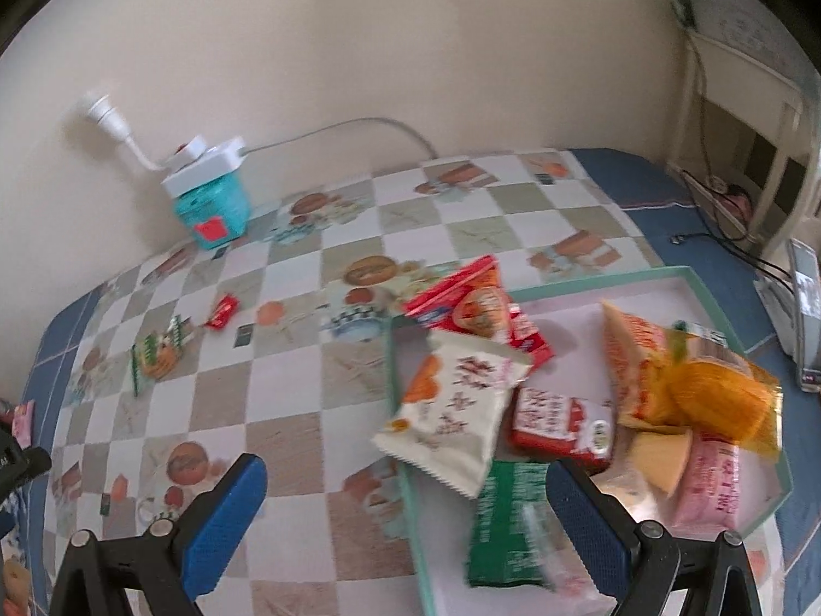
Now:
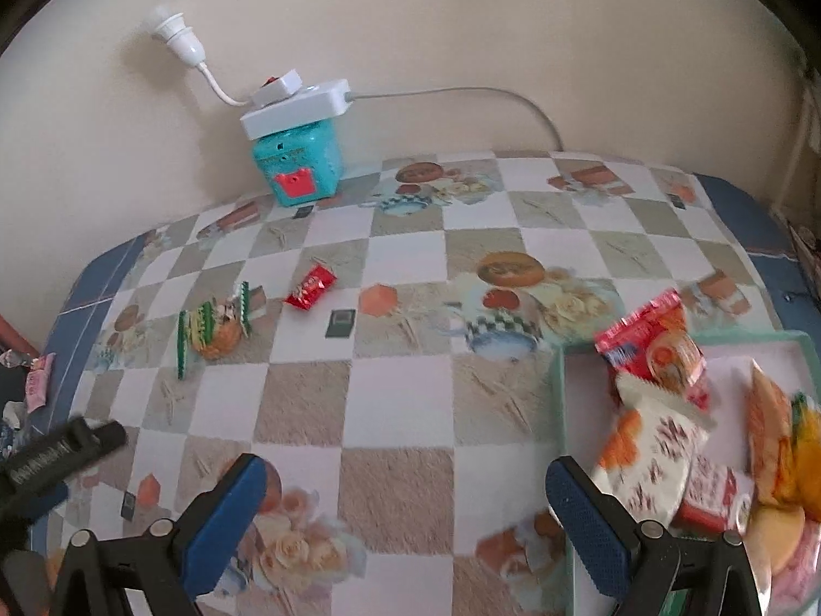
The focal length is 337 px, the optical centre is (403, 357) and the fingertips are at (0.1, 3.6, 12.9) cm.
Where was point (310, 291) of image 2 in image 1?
[221, 315]
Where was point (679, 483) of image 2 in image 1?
[492, 410]
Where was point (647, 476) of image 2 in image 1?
[453, 406]
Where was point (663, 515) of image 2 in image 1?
[478, 438]
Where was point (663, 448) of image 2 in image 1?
[468, 381]
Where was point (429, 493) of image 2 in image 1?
[306, 448]
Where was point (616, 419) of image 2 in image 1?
[419, 365]
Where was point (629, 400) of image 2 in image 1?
[432, 348]
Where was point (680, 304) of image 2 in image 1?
[495, 265]
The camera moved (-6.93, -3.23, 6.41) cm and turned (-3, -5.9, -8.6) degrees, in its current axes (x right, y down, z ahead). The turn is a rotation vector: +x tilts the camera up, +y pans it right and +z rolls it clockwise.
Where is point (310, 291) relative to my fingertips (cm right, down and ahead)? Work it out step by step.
Match in image 1: (221, 315)
Lens distortion: too large to triangulate
Depth by eye ≈ 24.9 cm
Right of the camera ≈ -7.1 cm
Down from the camera ≈ -5.1 cm
From the fingertips = (right, down, depth) - fingertips = (-7.1, -5.1, 24.9) - (0.1, 3.6, 12.9) = (-7.2, -8.7, 12.0) cm
Would the fingertips close on that exact spot? no
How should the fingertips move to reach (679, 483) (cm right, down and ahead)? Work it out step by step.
Match in image 1: (492, 410)
Lens distortion: too large to triangulate
Depth by eye ≈ 11.2 cm
Right of the camera ≈ 13.3 cm
Down from the camera ≈ 6.0 cm
From the fingertips = (right, down, depth) - fingertips = (13.3, 6.0, 11.2) - (0.1, 3.6, 12.9) = (13.2, 2.4, -1.7) cm
Would the fingertips close on that exact spot? no
